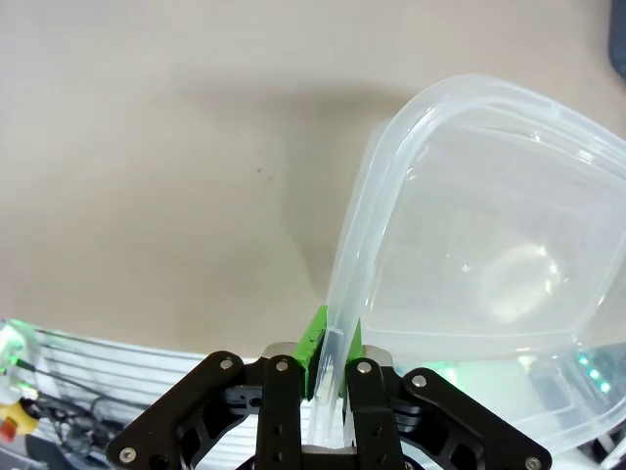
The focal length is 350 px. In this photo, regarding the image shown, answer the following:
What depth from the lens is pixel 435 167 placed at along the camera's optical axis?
0.20 meters

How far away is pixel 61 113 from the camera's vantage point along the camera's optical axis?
18.2 centimetres

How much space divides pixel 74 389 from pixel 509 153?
0.65m

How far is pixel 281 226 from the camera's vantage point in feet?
0.76

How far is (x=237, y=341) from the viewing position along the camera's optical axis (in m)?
0.27

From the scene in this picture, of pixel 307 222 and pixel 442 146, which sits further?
pixel 307 222

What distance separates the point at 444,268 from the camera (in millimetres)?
234

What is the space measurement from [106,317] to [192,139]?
0.16m

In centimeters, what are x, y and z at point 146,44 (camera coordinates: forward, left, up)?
(17.4, 10.0, 11.7)

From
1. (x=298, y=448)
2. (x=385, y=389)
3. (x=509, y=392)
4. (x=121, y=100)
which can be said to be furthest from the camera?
(x=509, y=392)

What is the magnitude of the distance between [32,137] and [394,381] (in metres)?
0.26

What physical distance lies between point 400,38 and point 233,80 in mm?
104

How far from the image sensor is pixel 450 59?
19.3 cm

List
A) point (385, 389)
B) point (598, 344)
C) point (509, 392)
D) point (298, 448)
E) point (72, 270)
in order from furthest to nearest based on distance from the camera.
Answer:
point (598, 344), point (509, 392), point (72, 270), point (385, 389), point (298, 448)

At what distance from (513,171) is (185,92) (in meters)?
0.21

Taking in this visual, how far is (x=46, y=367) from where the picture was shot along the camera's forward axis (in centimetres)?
42.7

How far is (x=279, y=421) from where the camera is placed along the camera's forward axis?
3.42 inches

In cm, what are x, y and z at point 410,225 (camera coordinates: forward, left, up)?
(21.8, -6.1, 0.9)

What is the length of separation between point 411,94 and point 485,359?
22.6cm

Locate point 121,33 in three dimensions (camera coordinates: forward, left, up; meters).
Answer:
(0.168, 0.117, 0.126)

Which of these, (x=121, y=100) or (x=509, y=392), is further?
(x=509, y=392)

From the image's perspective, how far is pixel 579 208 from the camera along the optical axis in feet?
0.72

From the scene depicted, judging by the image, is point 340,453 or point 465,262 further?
point 465,262
